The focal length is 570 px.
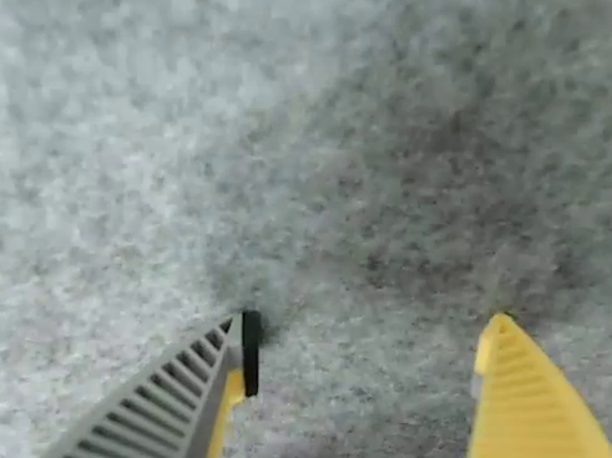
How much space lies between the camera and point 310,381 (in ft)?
0.404

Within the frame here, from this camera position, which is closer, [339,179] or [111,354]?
[339,179]

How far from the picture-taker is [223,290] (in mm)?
106

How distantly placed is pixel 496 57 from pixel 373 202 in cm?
2.9

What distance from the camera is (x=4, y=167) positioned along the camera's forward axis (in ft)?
0.291

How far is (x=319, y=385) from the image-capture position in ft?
0.408

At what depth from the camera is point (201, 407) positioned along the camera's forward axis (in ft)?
0.303

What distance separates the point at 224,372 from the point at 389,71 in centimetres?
6.0

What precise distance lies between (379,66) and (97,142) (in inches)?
1.75

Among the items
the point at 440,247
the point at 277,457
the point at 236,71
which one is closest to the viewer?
the point at 236,71

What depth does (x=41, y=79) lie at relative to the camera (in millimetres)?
81

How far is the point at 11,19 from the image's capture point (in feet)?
0.250

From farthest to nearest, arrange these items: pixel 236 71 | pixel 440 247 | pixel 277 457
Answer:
pixel 277 457, pixel 440 247, pixel 236 71

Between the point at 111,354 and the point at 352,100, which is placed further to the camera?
the point at 111,354

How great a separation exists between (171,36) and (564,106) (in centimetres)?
5.9

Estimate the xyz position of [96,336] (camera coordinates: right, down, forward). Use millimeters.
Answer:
(-42, 21, 111)

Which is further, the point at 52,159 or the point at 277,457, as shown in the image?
the point at 277,457

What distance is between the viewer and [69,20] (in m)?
0.077

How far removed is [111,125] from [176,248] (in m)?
0.025

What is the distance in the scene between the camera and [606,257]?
106 millimetres

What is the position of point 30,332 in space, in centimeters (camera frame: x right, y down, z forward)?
(-5.4, 2.1, 10.9)

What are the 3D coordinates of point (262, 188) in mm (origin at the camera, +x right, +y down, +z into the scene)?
(-7, -7, 94)
